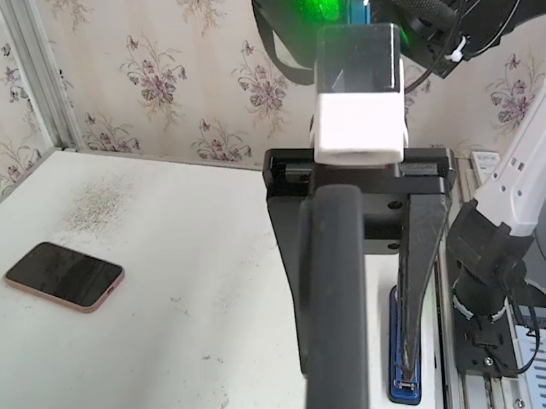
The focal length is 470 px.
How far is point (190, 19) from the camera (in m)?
0.809
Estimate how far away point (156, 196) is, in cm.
79.4
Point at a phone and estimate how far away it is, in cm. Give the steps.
Location: (62, 274)
Opposite edges: (56, 299), (72, 250)
Apparent size = √((72 - 56)² + (299 - 250)²) = 52 px
True size ≈ 7.2 cm
Depth = focal length · true size / apparent size = 470 · 7.2 / 52 = 65.1 cm
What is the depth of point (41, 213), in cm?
75.8
